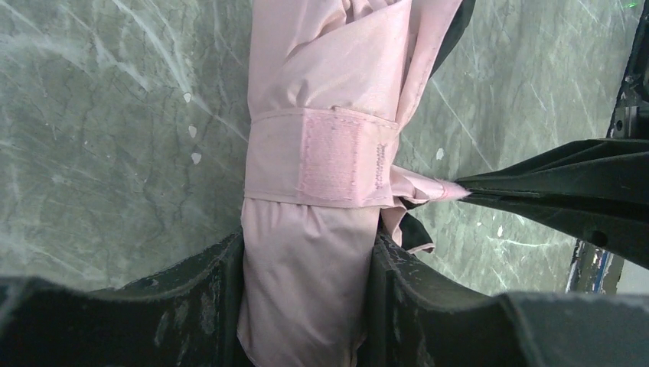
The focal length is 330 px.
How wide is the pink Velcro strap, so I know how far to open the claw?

0.026 metres

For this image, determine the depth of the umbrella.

0.087 metres

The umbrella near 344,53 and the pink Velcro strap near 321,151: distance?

0.026 metres

